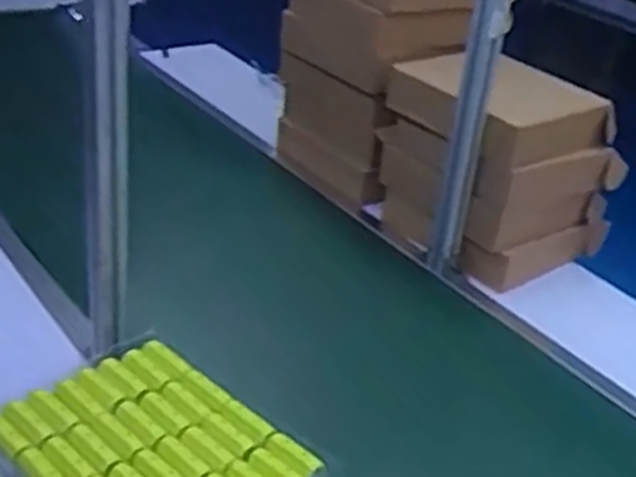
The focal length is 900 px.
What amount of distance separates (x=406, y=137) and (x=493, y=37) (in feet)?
1.308

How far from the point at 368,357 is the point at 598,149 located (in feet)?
1.869

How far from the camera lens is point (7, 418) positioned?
1.048 metres

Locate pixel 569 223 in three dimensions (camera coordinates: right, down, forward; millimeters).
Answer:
(485, -29, 1716)

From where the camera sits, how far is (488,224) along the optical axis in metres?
1.633

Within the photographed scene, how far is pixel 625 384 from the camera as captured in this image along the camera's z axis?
4.941ft

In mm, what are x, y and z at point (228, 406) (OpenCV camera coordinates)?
(-110, 209, 1113)

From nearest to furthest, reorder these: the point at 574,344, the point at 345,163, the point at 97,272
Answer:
1. the point at 97,272
2. the point at 574,344
3. the point at 345,163

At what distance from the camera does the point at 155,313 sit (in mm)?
1705

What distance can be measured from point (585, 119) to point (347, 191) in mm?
556

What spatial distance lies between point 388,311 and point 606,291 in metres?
0.396

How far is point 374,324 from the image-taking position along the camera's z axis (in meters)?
1.676

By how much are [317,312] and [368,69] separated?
1.736ft

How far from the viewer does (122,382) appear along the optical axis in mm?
1126

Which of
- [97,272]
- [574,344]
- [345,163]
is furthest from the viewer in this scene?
[345,163]

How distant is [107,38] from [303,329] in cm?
74.9

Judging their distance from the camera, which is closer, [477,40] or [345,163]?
[477,40]

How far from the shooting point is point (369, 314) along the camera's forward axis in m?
1.681

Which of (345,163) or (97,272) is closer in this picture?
(97,272)

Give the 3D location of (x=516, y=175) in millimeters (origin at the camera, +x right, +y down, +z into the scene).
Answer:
(355, -111, 1592)

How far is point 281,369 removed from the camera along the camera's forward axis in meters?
1.686

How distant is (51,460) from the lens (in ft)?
3.313
